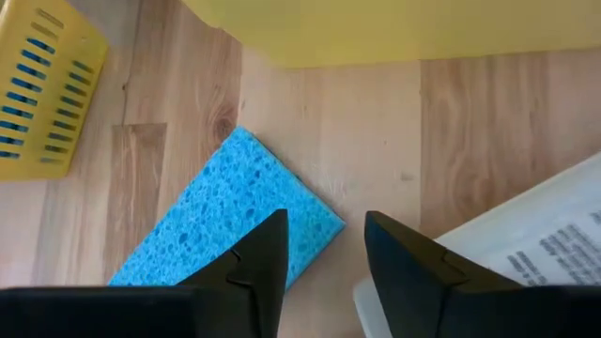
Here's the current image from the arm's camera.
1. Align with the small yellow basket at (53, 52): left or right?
left
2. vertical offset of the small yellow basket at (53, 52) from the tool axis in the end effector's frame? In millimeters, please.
up: 60 mm
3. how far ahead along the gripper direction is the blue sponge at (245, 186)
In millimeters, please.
29 mm
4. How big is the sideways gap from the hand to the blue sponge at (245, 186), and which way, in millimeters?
left: 36 mm
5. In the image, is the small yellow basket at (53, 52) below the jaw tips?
no
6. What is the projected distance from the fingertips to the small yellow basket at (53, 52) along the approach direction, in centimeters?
7.1 cm
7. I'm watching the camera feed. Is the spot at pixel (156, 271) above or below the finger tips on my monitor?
below
